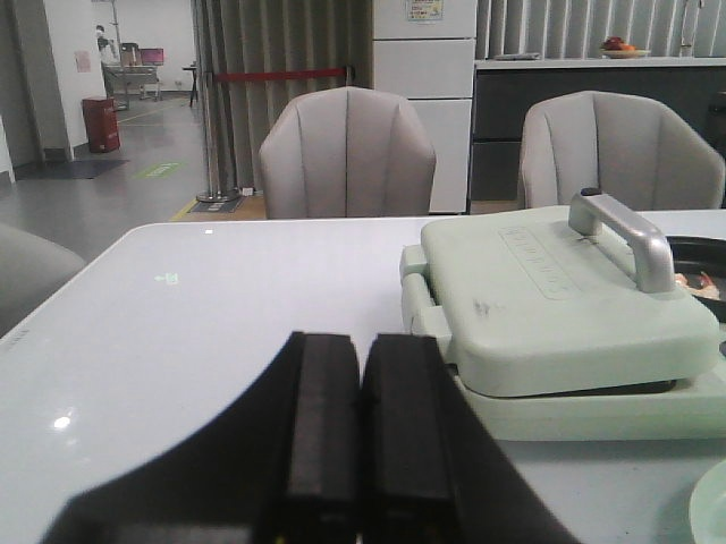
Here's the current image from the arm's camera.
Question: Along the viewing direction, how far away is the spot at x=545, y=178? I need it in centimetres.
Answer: Approx. 133.3 centimetres.

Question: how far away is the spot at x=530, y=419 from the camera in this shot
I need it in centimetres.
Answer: Approx. 35.4 centimetres.

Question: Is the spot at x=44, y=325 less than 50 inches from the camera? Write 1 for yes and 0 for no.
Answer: 1

